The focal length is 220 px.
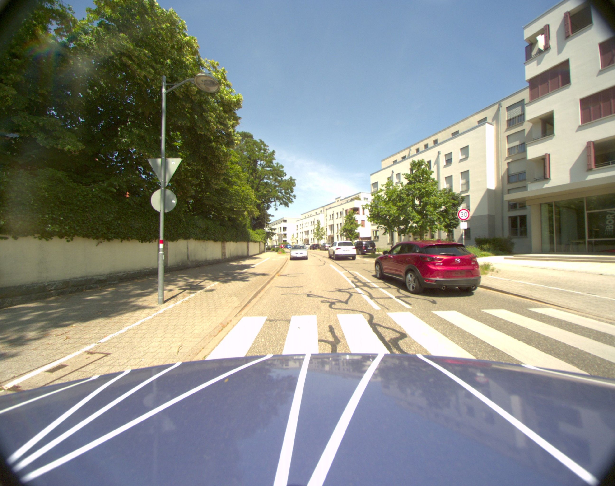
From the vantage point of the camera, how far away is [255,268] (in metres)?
12.8

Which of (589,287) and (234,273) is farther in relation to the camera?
(234,273)

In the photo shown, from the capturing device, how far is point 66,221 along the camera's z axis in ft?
19.4

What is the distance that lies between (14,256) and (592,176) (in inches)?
1004

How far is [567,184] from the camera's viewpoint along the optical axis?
45.0ft

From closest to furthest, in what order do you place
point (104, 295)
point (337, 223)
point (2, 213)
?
point (2, 213) → point (104, 295) → point (337, 223)

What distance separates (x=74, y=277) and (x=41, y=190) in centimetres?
250

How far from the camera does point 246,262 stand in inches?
673

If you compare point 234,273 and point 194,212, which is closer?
point 234,273

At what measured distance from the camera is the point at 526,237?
70.2 ft

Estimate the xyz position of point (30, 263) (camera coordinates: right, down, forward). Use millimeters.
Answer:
(-7064, 459, 5493)

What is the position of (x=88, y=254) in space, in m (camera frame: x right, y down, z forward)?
(-6.91, 0.29, 6.78)

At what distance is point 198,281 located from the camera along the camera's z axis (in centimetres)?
869

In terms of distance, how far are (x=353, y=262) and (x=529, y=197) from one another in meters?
12.2

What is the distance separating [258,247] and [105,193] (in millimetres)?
19411

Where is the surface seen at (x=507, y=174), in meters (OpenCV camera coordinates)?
(20.89, -7.48, 22.74)

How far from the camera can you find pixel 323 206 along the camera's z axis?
6842 cm

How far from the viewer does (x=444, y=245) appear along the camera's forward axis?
71.5 feet

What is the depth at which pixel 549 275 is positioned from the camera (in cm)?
882

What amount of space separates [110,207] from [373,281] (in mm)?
9753

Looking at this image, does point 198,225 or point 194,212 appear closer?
point 198,225

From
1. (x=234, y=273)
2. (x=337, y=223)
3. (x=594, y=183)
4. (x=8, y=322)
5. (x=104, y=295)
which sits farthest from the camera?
(x=337, y=223)

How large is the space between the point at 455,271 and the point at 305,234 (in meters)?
73.1
